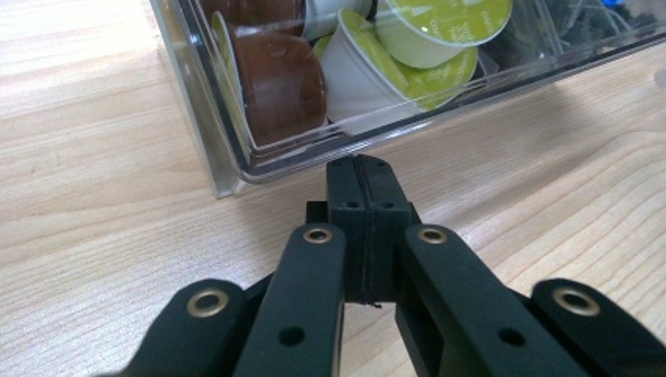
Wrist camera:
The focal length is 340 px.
### Depth to pixel x=556, y=88, please. In millimetres, please. Tell me briefly.
About 256 mm from the camera.

### What's farther from the viewpoint: pixel x=534, y=19 or pixel x=613, y=241? Answer in a sentence.
My answer is pixel x=613, y=241.

### In this picture, how far from the camera is pixel x=504, y=193? In millimetres, please. Answer in a sentence.
I'd say 197 mm.

